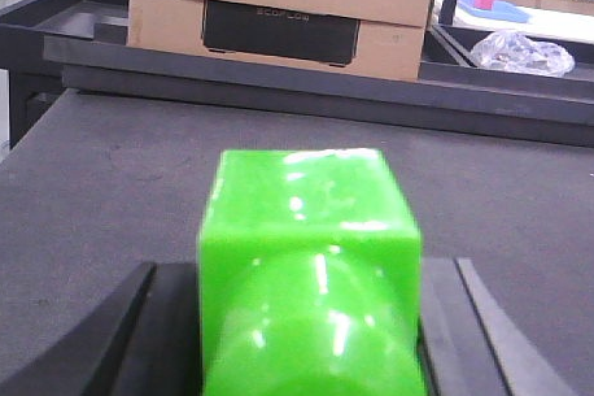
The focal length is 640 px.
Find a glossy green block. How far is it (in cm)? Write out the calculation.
Position in the image: (310, 239)
Opposite edges: (201, 307), (418, 304)
Size in pixels = sqrt((418 - 201)^2 + (307 - 304)^2) = 217 px
Actual size ≈ 3.0 cm
Depth = focal length * actual size / size in pixels = 640 * 3.0 / 217 = 8.8 cm
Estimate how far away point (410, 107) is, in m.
1.00
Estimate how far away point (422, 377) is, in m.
0.08
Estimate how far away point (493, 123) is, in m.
1.01
